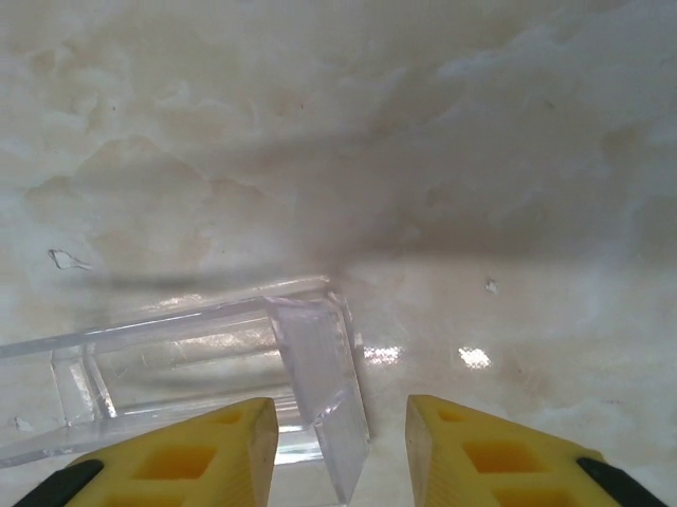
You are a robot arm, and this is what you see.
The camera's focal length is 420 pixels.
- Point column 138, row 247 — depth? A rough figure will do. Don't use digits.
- Fifteen centimetres.
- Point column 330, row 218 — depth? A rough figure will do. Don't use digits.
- Fourteen centimetres.
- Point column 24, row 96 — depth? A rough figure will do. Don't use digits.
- Fourteen centimetres.
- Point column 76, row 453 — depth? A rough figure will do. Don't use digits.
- Seventeen centimetres.
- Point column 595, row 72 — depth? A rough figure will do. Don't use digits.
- Twelve centimetres.
